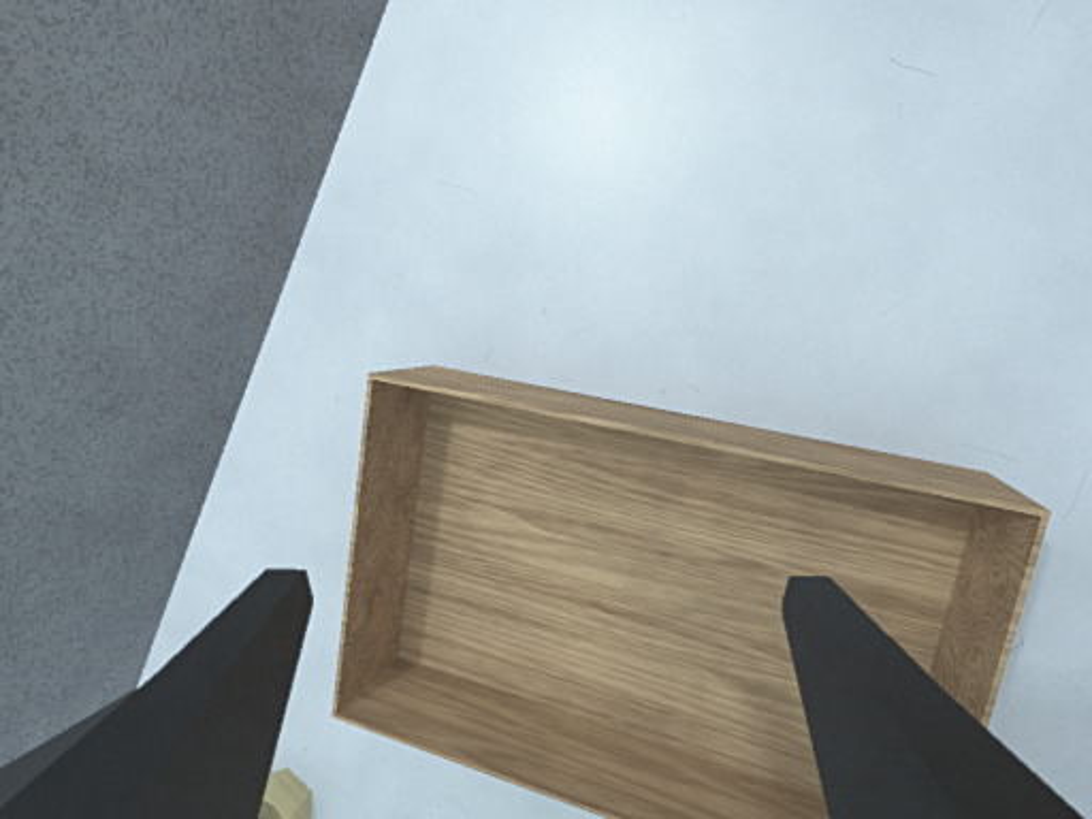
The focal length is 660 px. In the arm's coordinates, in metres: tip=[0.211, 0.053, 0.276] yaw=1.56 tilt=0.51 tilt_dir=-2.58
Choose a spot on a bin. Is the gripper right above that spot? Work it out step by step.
Bin: pixel (645, 589)
Spot straight below the gripper: (684, 410)
Offset right in the picture ≈ -0.014 m
Offset up in the picture ≈ -0.080 m
Picture right, in the arm's axes = (cos(yaw), sin(yaw)) = (cos(1.56), sin(1.56)) = (0.011, 1.000)
Picture up, in the arm's axes = (-sin(yaw), cos(yaw)) = (-1.000, 0.011)
Move = offset right × picture right + offset up × picture up = -0.014 × (0.011, 1.000) + (-0.080) × (-1.000, 0.011) = (0.080, -0.015) m
Target = tip + move = (0.211, 0.053) + (0.080, -0.015) = (0.291, 0.038) m
Distance to move = √(0.080² + (-0.015)²) = 0.081 m
Lined up (within 0.02 m)? 0.081 ≥ 0.02, so no
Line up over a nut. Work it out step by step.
Nut: pixel (286, 796)
Spot straight below the gripper: (684, 410)
Offset right in the picture ≈ -0.198 m
Offset up in the picture ≈ -0.216 m
Picture right, in the arm's axes = (cos(yaw), sin(yaw)) = (cos(1.56), sin(1.56)) = (0.011, 1.000)
Picture up, in the arm's axes = (-sin(yaw), cos(yaw)) = (-1.000, 0.011)
Move = offset right × picture right + offset up × picture up = -0.198 × (0.011, 1.000) + (-0.216) × (-1.000, 0.011) = (0.214, -0.200) m
Target = tip + move = (0.211, 0.053) + (0.214, -0.200) = (0.425, -0.147) m
Distance to move = √(0.214² + (-0.200)²) = 0.293 m
Lined up to begin with (within 0.02 m)? 0.293 ≥ 0.02, so no
